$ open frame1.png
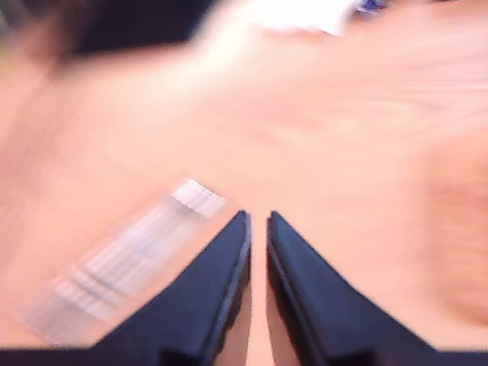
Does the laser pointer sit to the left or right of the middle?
Left.
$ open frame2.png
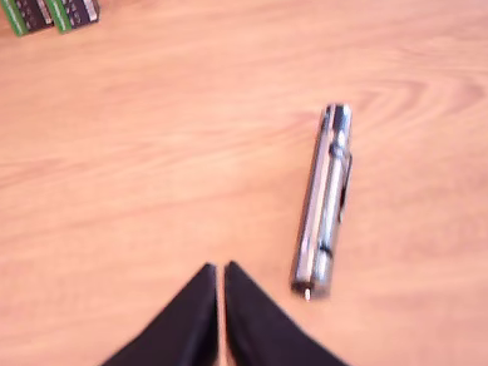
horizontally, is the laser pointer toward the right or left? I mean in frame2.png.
Right.
